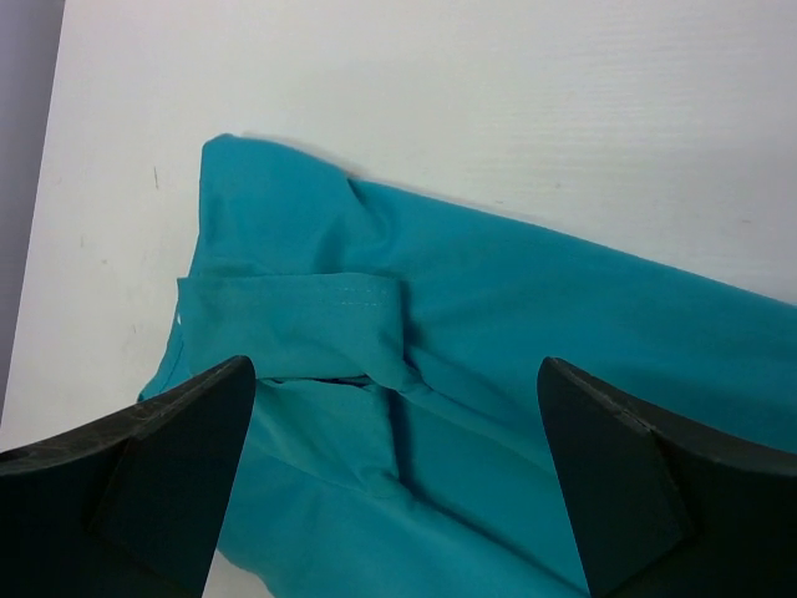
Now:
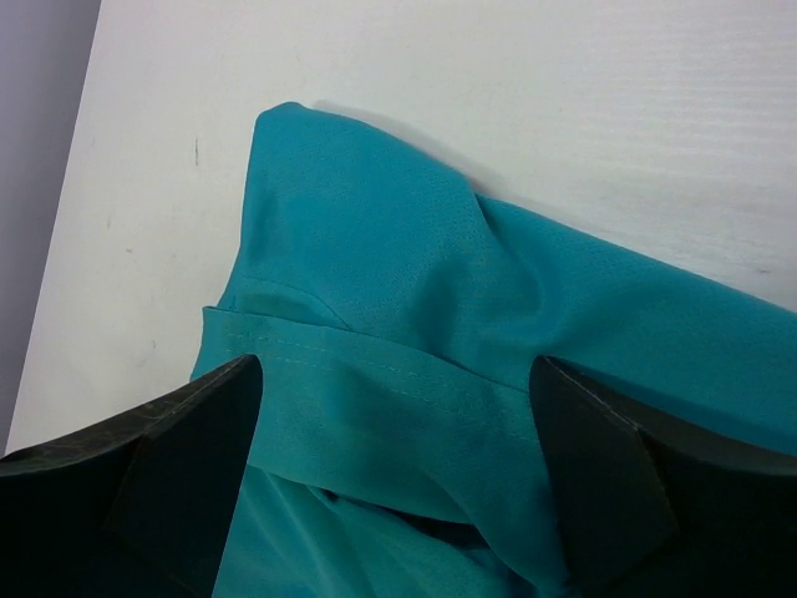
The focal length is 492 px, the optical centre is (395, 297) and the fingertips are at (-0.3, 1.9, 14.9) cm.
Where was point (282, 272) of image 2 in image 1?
[231, 248]
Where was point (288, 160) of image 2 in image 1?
[228, 171]
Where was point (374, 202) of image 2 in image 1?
[287, 191]
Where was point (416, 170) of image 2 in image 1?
[311, 168]
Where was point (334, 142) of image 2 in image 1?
[259, 158]
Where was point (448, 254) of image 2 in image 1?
[333, 215]
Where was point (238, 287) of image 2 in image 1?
[200, 263]
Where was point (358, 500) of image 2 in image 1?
[293, 377]
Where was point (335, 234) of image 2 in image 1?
[265, 216]
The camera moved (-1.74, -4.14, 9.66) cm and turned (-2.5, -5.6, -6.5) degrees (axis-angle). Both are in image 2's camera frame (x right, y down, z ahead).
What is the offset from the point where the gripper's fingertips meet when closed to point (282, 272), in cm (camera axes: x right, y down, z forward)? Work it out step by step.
Same point in image 1: (231, 248)
Lens distortion: small
With the camera's turn undone = (231, 248) rotated by (2.5, 5.6, 6.5) degrees = (290, 213)
Parallax in y = 213 - 272 = -59 px
Pixels from centre = 213 - 297 = -84 px
Depth = (focal length · move down - pixels from centre · move ahead) / parallax = (492 · (-4.14) - (-84) · 9.66) / (-59) = (-2036.88 - (-811.44)) / (-59) = -1225.44 / (-59) = 20.8 cm
Right of the camera = (x - centre x) · depth / focal length = (282 - 395) · 20.8 / 492 = -4.8 cm
Down from the camera = (y - centre y) · depth / focal length = (272 - 297) · 20.8 / 492 = -1.1 cm
From the fingertips = (right, down, depth) - fingertips = (-4.8, -1.1, 20.8) - (-0.3, 1.9, 14.9) = (-4.5, -3.0, 5.9) cm
Between the fingers? no
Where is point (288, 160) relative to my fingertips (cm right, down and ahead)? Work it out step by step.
Same point in image 1: (228, 171)
Lens distortion: small
With the camera's turn undone = (228, 171) rotated by (2.5, 5.6, 6.5) degrees = (294, 136)
Parallax in y = 136 - 160 = -24 px
Pixels from centre = 136 - 297 = -161 px
Depth = (focal length · move down - pixels from centre · move ahead) / parallax = (492 · (-4.14) - (-161) · 9.66) / (-24) = (-2036.88 - (-1555.26)) / (-24) = -481.62 / (-24) = 20.1 cm
Right of the camera = (x - centre x) · depth / focal length = (288 - 395) · 20.1 / 492 = -4.4 cm
Down from the camera = (y - centre y) · depth / focal length = (160 - 297) · 20.1 / 492 = -5.6 cm
From the fingertips = (right, down, depth) - fingertips = (-4.4, -5.6, 20.1) - (-0.3, 1.9, 14.9) = (-4.1, -7.5, 5.2) cm
Between the fingers? no
